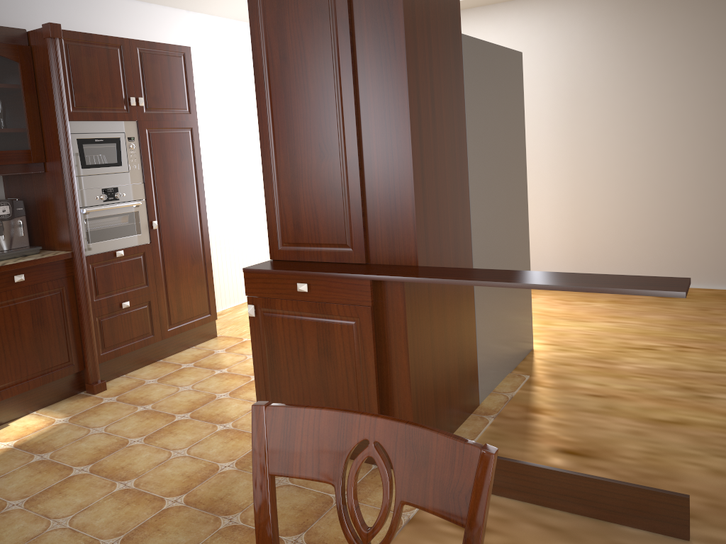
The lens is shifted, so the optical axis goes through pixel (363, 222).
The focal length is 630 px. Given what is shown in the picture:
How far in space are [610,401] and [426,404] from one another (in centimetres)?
105

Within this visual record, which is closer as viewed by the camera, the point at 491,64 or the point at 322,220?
the point at 322,220

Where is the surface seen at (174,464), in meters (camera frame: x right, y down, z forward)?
(-0.79, 1.02, 2.64)

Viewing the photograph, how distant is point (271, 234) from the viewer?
2784mm

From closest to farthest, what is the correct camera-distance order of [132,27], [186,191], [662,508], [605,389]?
[662,508] → [605,389] → [186,191] → [132,27]

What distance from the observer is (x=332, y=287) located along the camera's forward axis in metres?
2.44

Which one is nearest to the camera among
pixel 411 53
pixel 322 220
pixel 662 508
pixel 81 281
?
pixel 662 508

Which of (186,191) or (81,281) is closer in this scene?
(81,281)

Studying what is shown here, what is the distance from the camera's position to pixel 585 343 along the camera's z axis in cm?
384

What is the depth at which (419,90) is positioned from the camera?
2451 mm

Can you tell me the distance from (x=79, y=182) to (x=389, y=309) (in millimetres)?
2119

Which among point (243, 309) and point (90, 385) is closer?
point (90, 385)

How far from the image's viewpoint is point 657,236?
508 cm

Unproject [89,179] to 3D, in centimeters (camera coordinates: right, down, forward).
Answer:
(-156, -24, 359)

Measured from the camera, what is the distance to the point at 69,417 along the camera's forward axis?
322cm

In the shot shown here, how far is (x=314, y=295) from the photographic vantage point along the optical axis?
8.19ft

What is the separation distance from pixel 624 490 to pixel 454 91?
1.68 m

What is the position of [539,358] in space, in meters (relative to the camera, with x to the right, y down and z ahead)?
(1.02, 0.79, 3.62)

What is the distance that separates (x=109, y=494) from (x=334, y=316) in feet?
3.66

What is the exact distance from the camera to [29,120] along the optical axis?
3.39m

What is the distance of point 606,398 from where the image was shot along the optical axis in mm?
3022

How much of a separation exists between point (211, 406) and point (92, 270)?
1088mm

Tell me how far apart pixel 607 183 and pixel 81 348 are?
4129 mm
